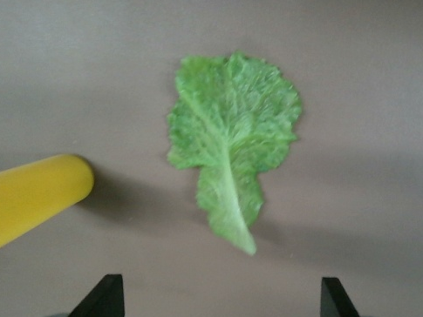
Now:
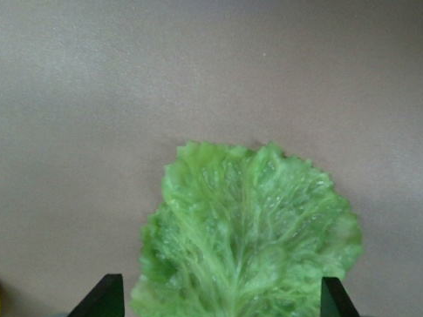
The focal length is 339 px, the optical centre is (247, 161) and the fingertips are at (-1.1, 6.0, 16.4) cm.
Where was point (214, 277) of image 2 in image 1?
[214, 137]
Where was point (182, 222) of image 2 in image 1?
[190, 106]
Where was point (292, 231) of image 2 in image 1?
[258, 104]
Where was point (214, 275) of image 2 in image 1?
[214, 136]
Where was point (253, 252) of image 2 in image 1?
[235, 119]
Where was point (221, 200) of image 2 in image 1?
[212, 92]
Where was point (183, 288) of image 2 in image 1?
[198, 149]
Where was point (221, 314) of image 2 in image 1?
[221, 158]
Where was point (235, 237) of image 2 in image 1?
[223, 112]
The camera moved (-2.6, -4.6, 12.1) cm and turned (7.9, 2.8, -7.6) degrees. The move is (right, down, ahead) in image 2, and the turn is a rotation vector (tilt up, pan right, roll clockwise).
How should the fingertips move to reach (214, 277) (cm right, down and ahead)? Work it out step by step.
Match in image 1: (214, 137)
Lens distortion: small
Corrected for the turn = (214, 137) rotated by (-7.9, -2.8, 7.6) degrees = (198, 178)
Disparity in y = 178 - 277 = -99 px
Pixels from centre = 178 - 161 = 17 px
Depth = (focal length * move down - pixels from centre * move ahead) / disparity = (339 * (-4.6) - 17 * 12.1) / (-99) = (-1559.4 - 205.7) / (-99) = -1765.1 / (-99) = 17.8 cm
Right of the camera = (x - centre x) * depth / focal length = (214 - 247) * 17.8 / 339 = -1.7 cm
Down from the camera = (y - centre y) * depth / focal length = (277 - 161) * 17.8 / 339 = 6.1 cm
Offset = (right, down, depth) - fingertips = (-1.7, 6.1, 17.8) - (-1.1, 6.0, 16.4) = (-0.6, 0.1, 1.4) cm
Between the fingers? maybe
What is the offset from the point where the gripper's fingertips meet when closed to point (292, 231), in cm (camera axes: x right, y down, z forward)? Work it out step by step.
Match in image 1: (258, 104)
Lens distortion: small
Corrected for the turn = (258, 104) rotated by (-7.9, -2.8, 7.6) degrees = (246, 152)
Disparity in y = 152 - 231 = -79 px
Pixels from centre = 152 - 161 = -9 px
Depth = (focal length * move down - pixels from centre * move ahead) / disparity = (339 * (-4.6) - (-9) * 12.1) / (-79) = (-1559.4 - (-108.9)) / (-79) = -1450.5 / (-79) = 18.4 cm
Right of the camera = (x - centre x) * depth / focal length = (292 - 247) * 18.4 / 339 = 2.4 cm
Down from the camera = (y - centre y) * depth / focal length = (231 - 161) * 18.4 / 339 = 3.8 cm
Offset = (right, down, depth) - fingertips = (2.4, 3.8, 18.4) - (-1.1, 6.0, 16.4) = (3.5, -2.2, 2.0) cm
Between the fingers? no
